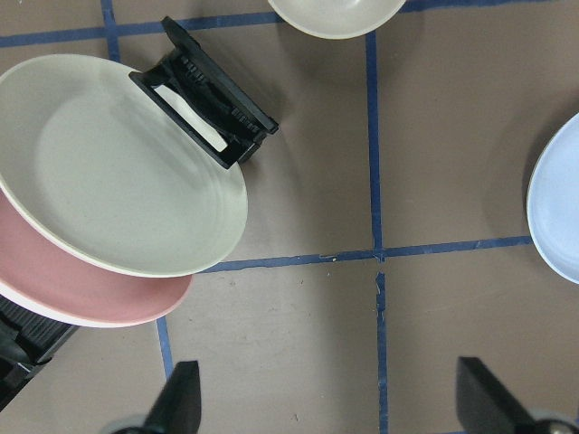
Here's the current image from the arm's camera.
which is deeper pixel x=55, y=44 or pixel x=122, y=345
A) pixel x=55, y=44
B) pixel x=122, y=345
B
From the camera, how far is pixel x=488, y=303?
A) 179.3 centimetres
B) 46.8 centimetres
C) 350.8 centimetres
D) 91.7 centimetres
B
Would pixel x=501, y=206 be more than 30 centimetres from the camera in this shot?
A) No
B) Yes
B
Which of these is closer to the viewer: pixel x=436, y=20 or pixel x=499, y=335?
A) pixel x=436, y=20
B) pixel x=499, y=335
A
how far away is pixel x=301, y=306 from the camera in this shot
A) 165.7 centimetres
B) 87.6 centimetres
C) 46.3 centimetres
C
